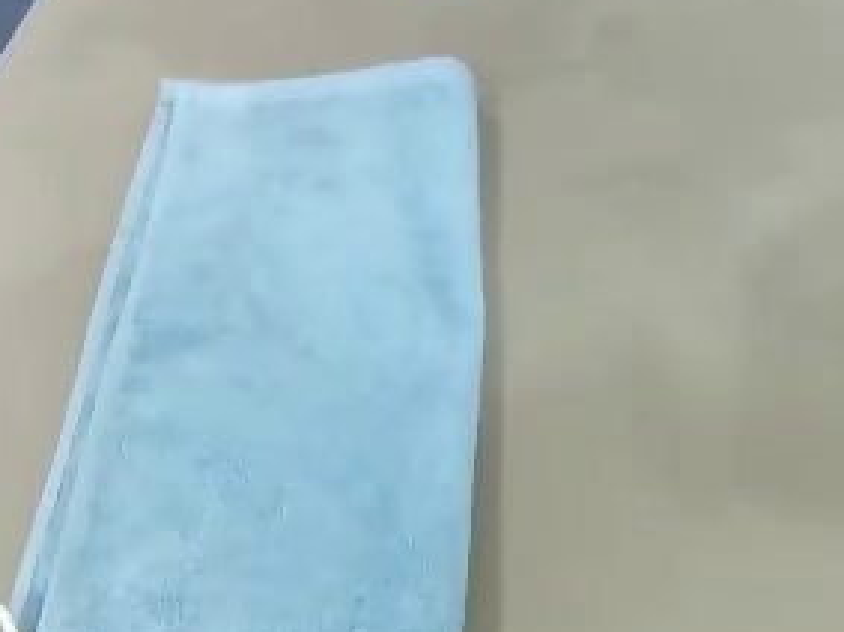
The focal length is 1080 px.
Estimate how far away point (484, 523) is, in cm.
42.2
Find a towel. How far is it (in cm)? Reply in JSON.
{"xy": [246, 553], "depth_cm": 40.6}
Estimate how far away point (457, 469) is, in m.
0.43
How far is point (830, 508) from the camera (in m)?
0.43
